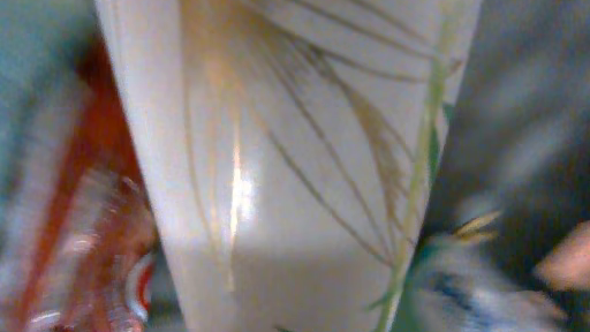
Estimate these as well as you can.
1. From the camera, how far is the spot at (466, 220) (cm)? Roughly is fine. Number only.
15
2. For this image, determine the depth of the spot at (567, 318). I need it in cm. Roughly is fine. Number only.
12
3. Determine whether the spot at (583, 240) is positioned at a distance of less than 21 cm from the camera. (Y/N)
Y
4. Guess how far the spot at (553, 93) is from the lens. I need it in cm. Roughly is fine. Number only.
13
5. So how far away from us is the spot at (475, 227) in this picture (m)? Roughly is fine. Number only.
0.15
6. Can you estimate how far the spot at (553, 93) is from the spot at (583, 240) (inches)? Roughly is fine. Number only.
2
